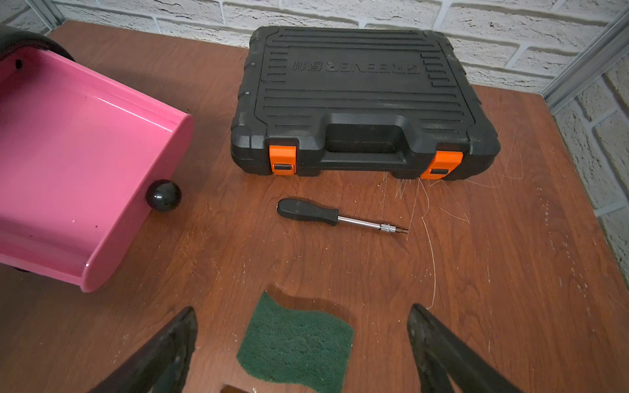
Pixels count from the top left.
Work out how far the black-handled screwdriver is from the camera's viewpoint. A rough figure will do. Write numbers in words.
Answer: three hundred three millimetres
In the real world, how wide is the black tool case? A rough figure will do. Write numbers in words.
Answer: three hundred forty-five millimetres
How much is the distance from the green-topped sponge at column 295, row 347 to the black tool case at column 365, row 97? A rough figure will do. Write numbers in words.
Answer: three hundred ten millimetres
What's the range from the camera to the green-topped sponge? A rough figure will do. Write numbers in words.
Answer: two hundred thirty-two millimetres
